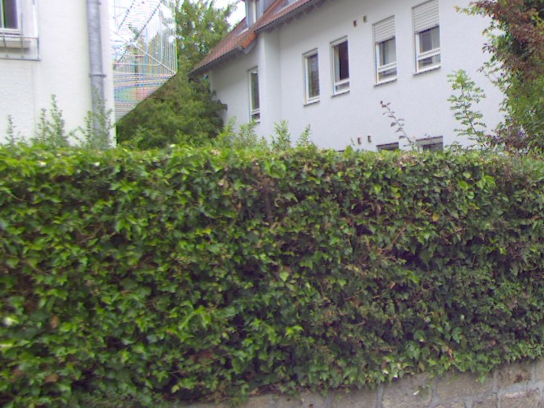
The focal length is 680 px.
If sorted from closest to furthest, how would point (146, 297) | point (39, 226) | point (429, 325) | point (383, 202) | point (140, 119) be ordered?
1. point (39, 226)
2. point (146, 297)
3. point (383, 202)
4. point (429, 325)
5. point (140, 119)

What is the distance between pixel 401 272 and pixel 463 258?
497 mm

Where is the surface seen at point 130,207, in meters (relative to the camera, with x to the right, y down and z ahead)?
(-0.62, 0.02, 3.26)

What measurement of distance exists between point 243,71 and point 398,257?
61.3ft

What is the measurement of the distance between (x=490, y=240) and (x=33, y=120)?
388cm

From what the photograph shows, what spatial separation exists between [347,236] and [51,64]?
11.2 ft

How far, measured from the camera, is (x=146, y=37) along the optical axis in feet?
25.8

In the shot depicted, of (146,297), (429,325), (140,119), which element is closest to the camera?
(146,297)

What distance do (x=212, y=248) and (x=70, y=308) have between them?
2.24ft

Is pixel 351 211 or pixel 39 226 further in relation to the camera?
pixel 351 211

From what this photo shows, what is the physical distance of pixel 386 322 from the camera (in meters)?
3.79

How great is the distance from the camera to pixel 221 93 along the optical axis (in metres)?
23.9

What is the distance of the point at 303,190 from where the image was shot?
352 cm

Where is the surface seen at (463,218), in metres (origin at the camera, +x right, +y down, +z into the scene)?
(1.15, 0.09, 4.00)

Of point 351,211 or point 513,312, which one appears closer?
point 351,211

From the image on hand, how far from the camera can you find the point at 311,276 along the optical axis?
3.63 m

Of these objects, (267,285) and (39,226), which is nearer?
(39,226)

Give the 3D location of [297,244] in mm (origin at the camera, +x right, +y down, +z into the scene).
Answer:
(135, 198, 3527)

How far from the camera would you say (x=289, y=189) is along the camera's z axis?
11.4 ft

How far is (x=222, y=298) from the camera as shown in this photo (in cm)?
346

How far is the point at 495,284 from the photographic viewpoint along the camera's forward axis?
410cm

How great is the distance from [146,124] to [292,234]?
20.4m

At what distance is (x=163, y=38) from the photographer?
6873mm
